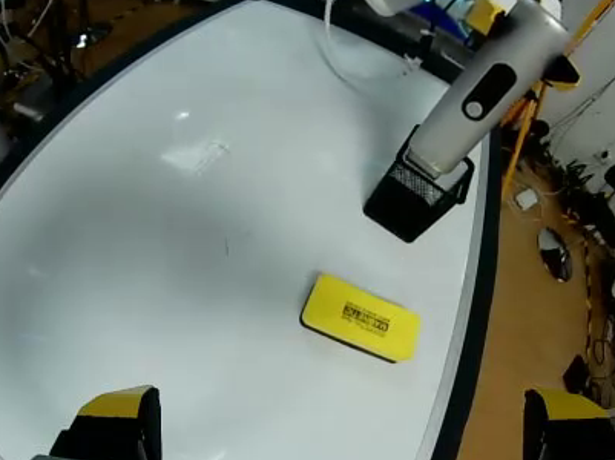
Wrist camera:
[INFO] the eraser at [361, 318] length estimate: 11.1 cm
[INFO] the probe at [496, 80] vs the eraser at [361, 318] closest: The probe
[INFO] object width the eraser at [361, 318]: 5.2 cm
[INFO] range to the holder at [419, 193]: 32.3 cm
